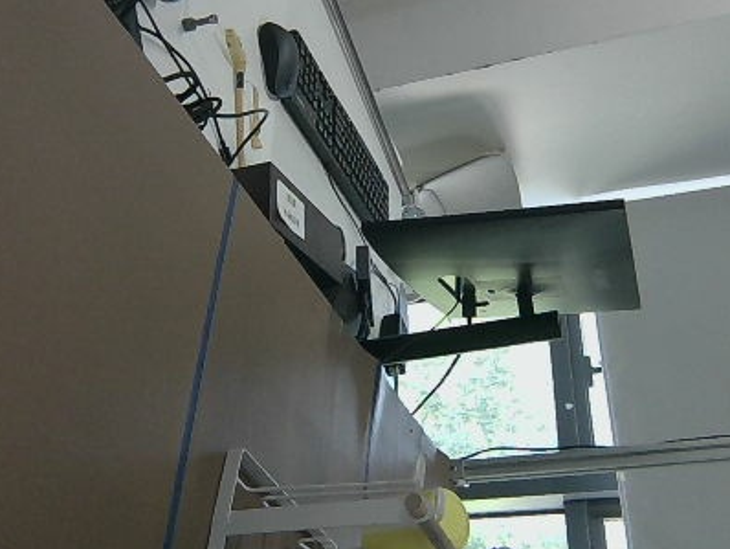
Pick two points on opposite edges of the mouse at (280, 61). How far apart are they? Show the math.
Real size ~ 10.1 cm
Endpoints: (274, 23), (287, 95)
Size in pixels = sqrt((287 - 274)**2 + (95 - 23)**2) = 73 px
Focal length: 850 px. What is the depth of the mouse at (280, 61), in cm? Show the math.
Depth = focal length * real size / size in pixels = 850 * 10.1 / 73 = 117.6 cm
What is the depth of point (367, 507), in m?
0.636
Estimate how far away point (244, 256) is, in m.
0.807
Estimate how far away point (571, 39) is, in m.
2.321
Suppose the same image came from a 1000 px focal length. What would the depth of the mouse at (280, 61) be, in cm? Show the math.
Depth = focal length * real size / size in pixels = 1000 * 10.1 / 73 = 138.4 cm
